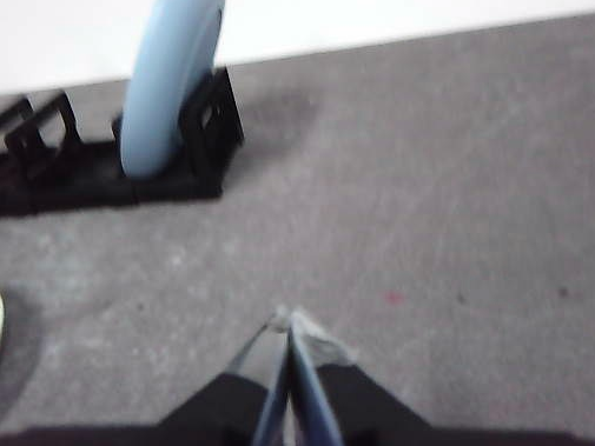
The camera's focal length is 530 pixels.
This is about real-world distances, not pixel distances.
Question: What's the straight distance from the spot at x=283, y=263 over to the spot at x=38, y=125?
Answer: That's roughly 0.276 m.

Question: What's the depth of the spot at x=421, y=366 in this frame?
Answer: Roughly 0.264 m.

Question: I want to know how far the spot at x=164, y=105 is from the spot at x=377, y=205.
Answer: Roughly 0.170 m.

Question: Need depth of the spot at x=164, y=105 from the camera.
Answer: I'd say 0.379 m.

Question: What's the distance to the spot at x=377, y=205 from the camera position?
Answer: The camera is 0.391 m from the spot at x=377, y=205.

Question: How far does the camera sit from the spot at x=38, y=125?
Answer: Maybe 0.472 m.

